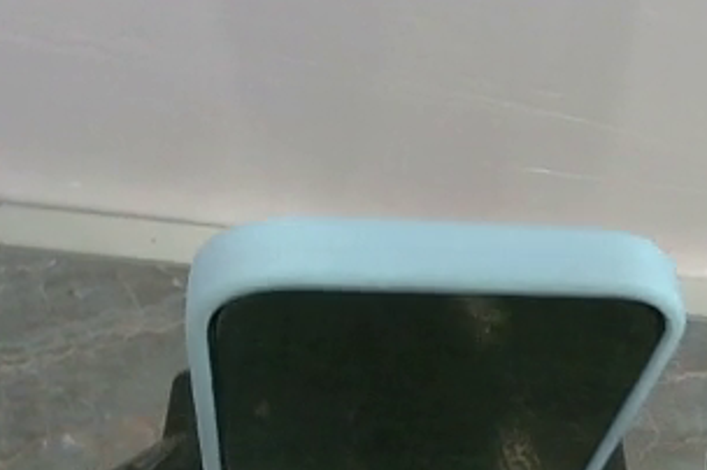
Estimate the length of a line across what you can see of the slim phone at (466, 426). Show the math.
Physical size ≈ 7.3 cm
Endpoints: (198, 426), (626, 426)
Size in pixels = 626 − 198 = 428 px
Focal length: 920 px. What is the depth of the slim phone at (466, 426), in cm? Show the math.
Distance = focal length × physical size / size in pixels = 920 × 7.3 / 428 = 15.7 cm
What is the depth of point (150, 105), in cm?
36.4
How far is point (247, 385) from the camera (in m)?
0.139
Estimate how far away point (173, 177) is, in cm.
40.2
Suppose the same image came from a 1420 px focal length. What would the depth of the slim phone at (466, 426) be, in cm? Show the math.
Distance = focal length × physical size / size in pixels = 1420 × 7.3 / 428 = 24.2 cm
